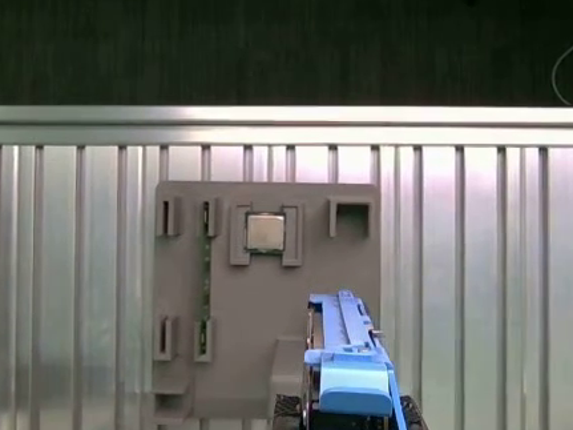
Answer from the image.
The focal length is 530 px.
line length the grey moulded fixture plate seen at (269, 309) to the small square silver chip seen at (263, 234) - 0.069 m
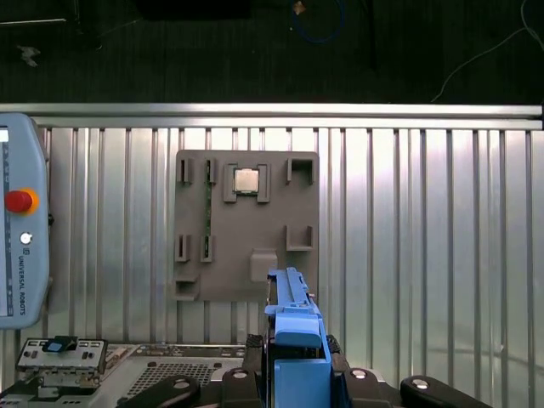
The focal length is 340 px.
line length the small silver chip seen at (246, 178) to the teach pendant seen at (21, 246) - 0.316 m
